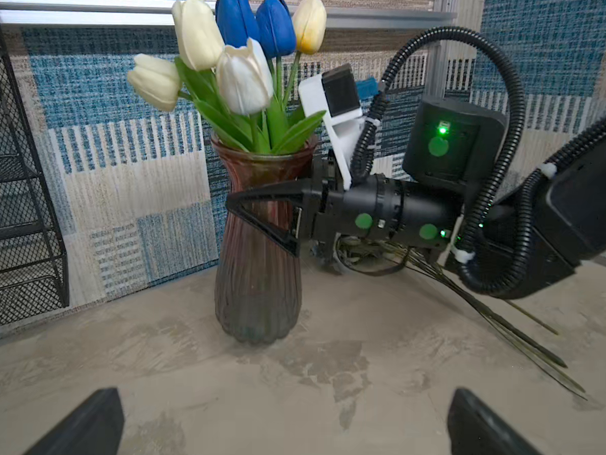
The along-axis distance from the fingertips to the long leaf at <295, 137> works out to 23.1 cm.
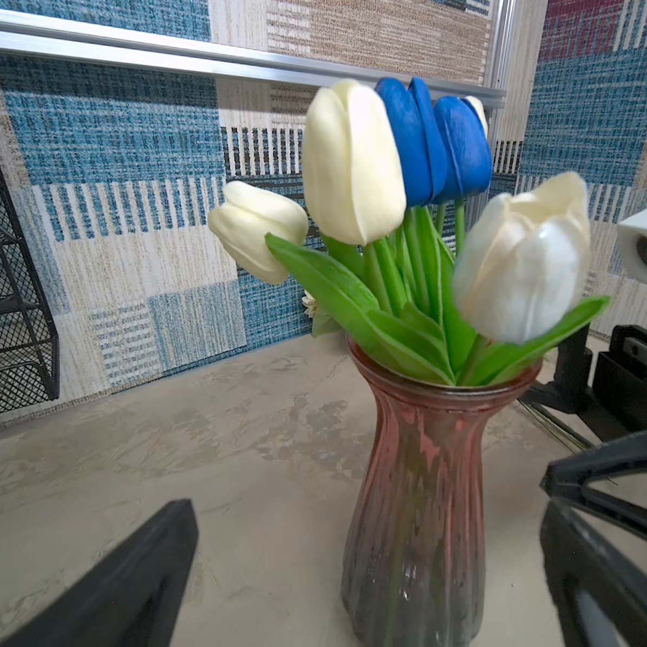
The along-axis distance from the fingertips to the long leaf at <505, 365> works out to 6.0 cm.
